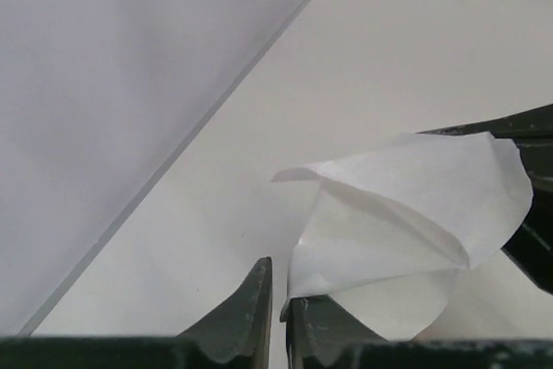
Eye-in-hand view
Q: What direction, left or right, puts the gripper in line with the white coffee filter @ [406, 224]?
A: Right
